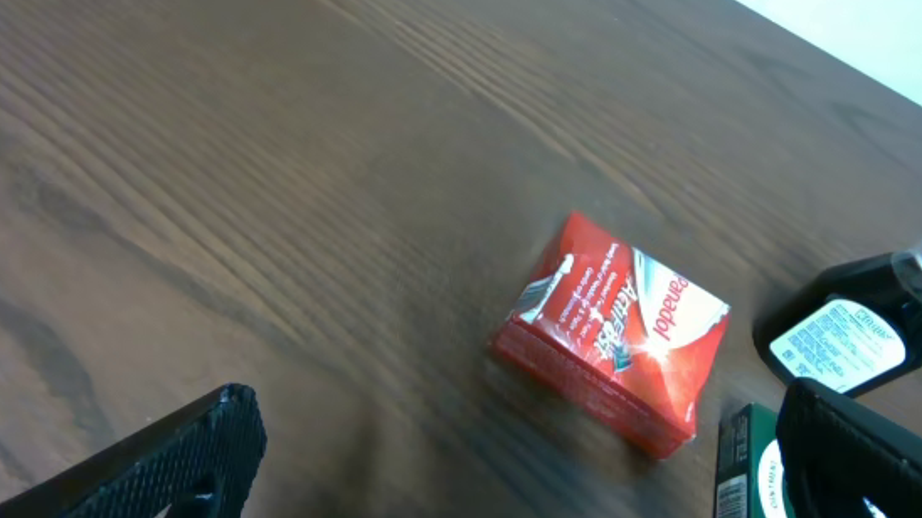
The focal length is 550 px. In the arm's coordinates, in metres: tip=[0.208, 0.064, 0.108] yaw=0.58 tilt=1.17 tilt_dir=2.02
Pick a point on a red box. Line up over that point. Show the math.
Red box: at (613, 333)
Where the gripper would land: below the image
Offset right in the image ≈ 0.072 m
Offset up in the image ≈ 0.069 m
Image right, in the arm's axes = (cos(yaw), sin(yaw)) = (cos(0.58), sin(0.58)) = (0.836, 0.548)
Image up, in the arm's axes = (-sin(yaw), cos(yaw)) = (-0.548, 0.836)
Move = offset right × image right + offset up × image up = 0.072 × (0.836, 0.548) + 0.069 × (-0.548, 0.836) = (0.022, 0.097) m
Goal = tip + move = (0.208, 0.064) + (0.022, 0.097) = (0.230, 0.161) m
Length of the move = √(0.022² + 0.097²) = 0.099 m
Lined up to begin with (within 0.02 m)? 0.099 ≥ 0.02, so no
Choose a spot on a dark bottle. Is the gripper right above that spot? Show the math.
Dark bottle: at (882, 310)
Where the gripper would land: below the image
Offset right in the image ≈ 0.177 m
Offset up in the image ≈ 0.078 m
Image right, in the arm's axes = (cos(yaw), sin(yaw)) = (cos(0.58), sin(0.58)) = (0.836, 0.548)
Image up, in the arm's axes = (-sin(yaw), cos(yaw)) = (-0.548, 0.836)
Move = offset right × image right + offset up × image up = 0.177 × (0.836, 0.548) + 0.078 × (-0.548, 0.836) = (0.105, 0.162) m
Goal = tip + move = (0.208, 0.064) + (0.105, 0.162) = (0.313, 0.226) m
Length of the move = √(0.105² + 0.162²) = 0.193 m
Lined up (within 0.02 m)? 0.193 ≥ 0.02, so no
